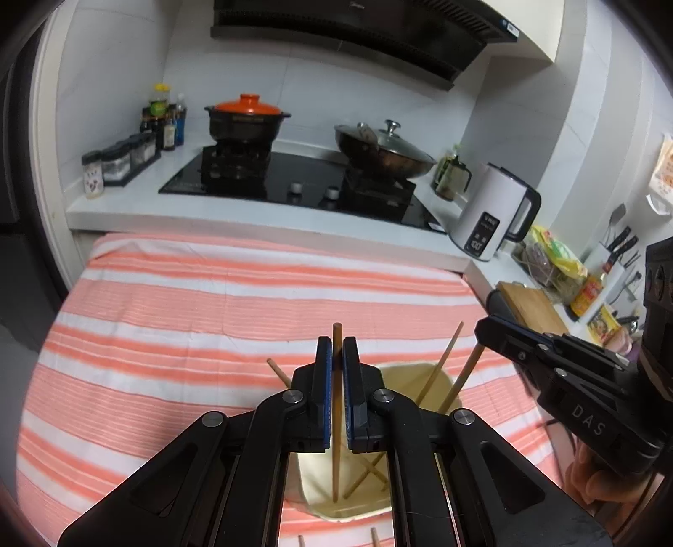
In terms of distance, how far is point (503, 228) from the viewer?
0.558 m

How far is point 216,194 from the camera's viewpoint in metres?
0.517

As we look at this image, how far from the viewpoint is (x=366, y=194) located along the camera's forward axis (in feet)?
2.346

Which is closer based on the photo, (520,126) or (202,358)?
(202,358)

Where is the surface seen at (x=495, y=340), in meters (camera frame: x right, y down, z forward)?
(0.097, 0.037, 0.131)

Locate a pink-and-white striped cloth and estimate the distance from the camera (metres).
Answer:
(210, 312), 0.359 metres

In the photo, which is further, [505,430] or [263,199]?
[263,199]

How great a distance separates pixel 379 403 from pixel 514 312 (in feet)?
1.762

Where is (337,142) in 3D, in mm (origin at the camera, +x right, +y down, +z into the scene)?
(10, -389, 672)

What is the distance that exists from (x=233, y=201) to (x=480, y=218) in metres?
0.581

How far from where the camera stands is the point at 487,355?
428 millimetres

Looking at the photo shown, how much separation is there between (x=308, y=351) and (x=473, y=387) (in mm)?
286

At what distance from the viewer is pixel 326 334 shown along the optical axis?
38.8 centimetres

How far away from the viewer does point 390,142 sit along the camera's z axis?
0.643 m

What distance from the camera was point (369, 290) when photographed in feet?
1.599

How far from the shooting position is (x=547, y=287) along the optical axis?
2.023 ft

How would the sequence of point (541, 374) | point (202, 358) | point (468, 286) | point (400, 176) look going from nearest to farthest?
point (541, 374) → point (202, 358) → point (468, 286) → point (400, 176)

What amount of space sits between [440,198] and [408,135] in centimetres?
29.4

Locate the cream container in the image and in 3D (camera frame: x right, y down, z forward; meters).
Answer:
(404,373), at (0.068, 0.092, 0.236)

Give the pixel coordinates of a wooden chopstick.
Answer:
(335, 471)
